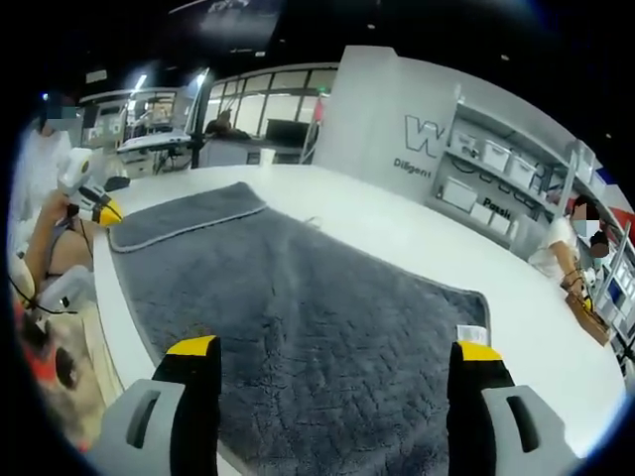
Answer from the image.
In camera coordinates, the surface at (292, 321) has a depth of 7.5in.
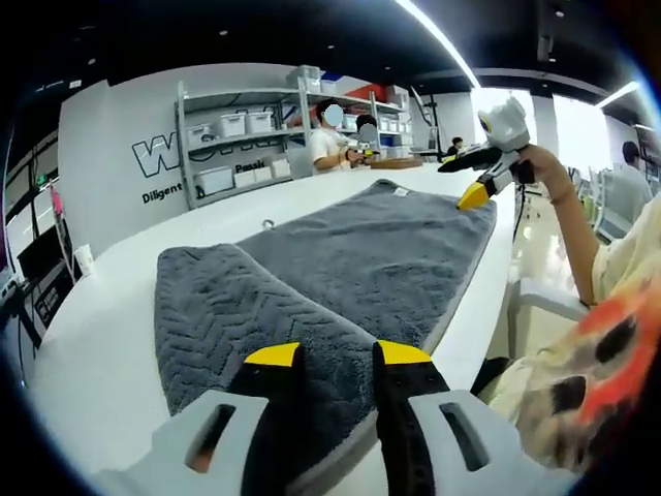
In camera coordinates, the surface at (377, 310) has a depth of 6.3in.
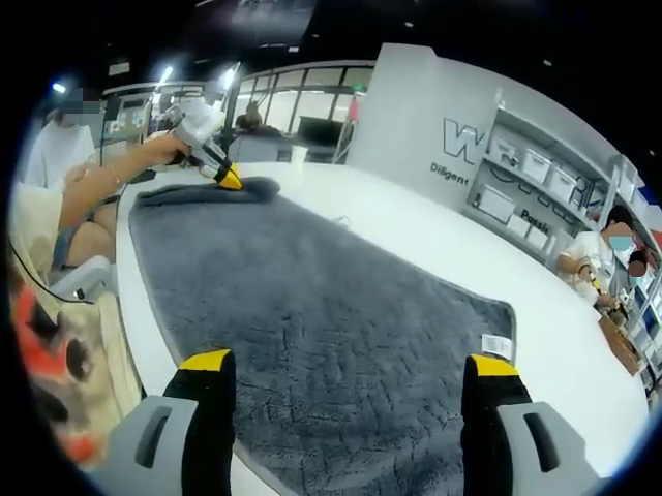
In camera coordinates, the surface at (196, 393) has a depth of 2.4in.
